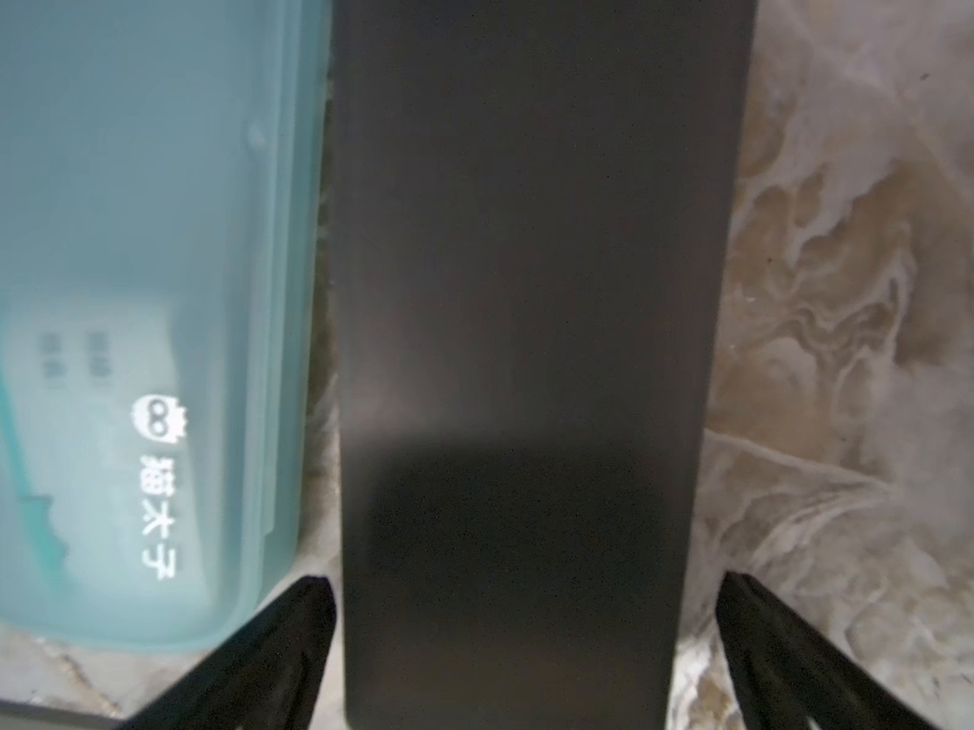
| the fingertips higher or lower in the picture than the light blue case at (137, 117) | lower |
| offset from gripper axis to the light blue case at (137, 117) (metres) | left 0.074, up 0.092 |
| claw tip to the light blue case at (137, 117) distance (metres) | 0.120 |
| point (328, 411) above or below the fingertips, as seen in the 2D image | above |
